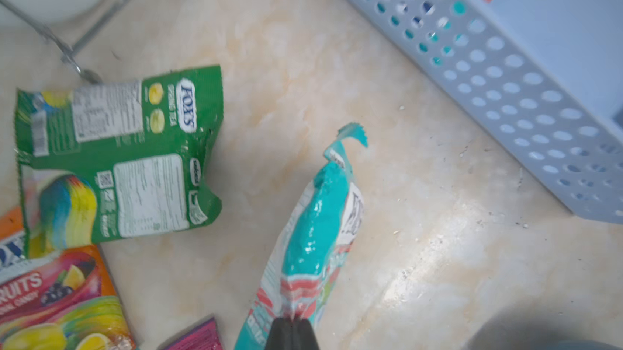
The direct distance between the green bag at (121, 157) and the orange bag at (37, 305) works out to 5.2 inches.
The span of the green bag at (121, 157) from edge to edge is 6.2 inches.
